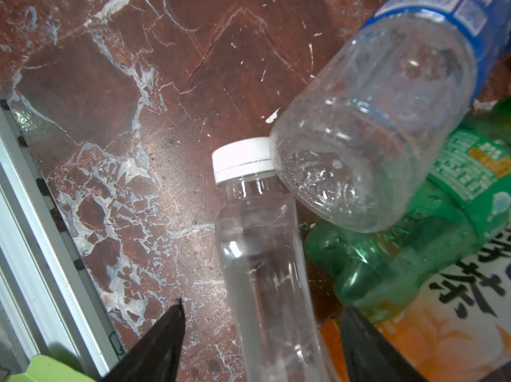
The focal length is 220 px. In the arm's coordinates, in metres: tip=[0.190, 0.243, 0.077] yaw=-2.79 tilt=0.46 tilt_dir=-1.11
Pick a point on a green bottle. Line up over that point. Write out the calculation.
Green bottle: pixel (441, 232)
Spot straight below the gripper: (262, 262)
Gap right in the picture ≈ 0.085 m
Gap up in the picture ≈ 0.034 m
Picture right, in the arm's axes = (cos(yaw), sin(yaw)) = (cos(-2.79), sin(-2.79)) = (-0.939, -0.344)
Picture up, in the arm's axes = (-sin(yaw), cos(yaw)) = (0.344, -0.939)
Move = gap right × picture right + gap up × picture up = 0.085 × (-0.939, -0.344) + 0.034 × (0.344, -0.939) = (-0.068, -0.061) m
Target = tip + move = (0.190, 0.243) + (-0.068, -0.061) = (0.122, 0.182) m
Distance to move = √((-0.068)² + (-0.061)²) = 0.091 m
Lined up to begin with (within 0.02 m)? 0.091 ≥ 0.02, so no
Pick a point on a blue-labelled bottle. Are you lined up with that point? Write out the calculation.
Blue-labelled bottle: pixel (375, 132)
Spot straight below the gripper: (262, 262)
Gap right in the picture ≈ 0.042 m
Gap up in the picture ≈ 0.070 m
Picture right, in the arm's axes = (cos(yaw), sin(yaw)) = (cos(-2.79), sin(-2.79)) = (-0.939, -0.344)
Picture up, in the arm's axes = (-sin(yaw), cos(yaw)) = (0.344, -0.939)
Move = gap right × picture right + gap up × picture up = 0.042 × (-0.939, -0.344) + 0.070 × (0.344, -0.939) = (-0.015, -0.080) m
Target = tip + move = (0.190, 0.243) + (-0.015, -0.080) = (0.175, 0.163) m
Distance to move = √((-0.015)² + (-0.080)²) = 0.081 m
Lined up (within 0.02 m)? 0.081 ≥ 0.02, so no
